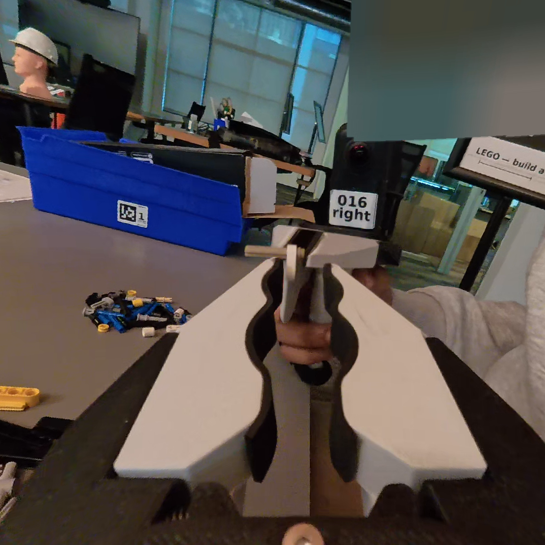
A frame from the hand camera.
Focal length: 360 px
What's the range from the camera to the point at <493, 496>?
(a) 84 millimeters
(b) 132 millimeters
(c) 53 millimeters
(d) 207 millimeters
(c) 53 millimeters
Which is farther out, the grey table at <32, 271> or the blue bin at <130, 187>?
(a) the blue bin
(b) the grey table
(a) the blue bin
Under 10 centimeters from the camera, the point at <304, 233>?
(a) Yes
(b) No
(b) No
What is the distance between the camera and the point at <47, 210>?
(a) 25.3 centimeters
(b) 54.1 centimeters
(b) 54.1 centimeters
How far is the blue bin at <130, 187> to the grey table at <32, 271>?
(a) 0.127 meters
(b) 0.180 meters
(b) 0.180 meters
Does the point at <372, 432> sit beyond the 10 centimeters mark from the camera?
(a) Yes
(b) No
(b) No
